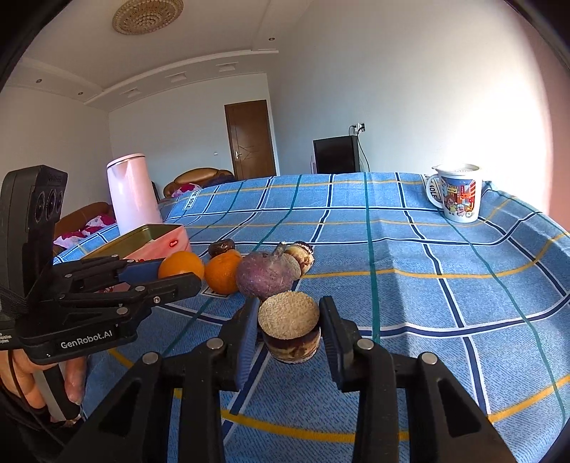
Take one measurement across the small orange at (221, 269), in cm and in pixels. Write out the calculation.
Physical span ≈ 4.2 cm
Edges: (219, 293), (224, 252)
Span in pixels = √((224 - 219)² + (293 - 252)²) = 41 px
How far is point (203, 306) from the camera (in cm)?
19.9
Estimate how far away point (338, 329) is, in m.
0.086
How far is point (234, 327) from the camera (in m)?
0.089
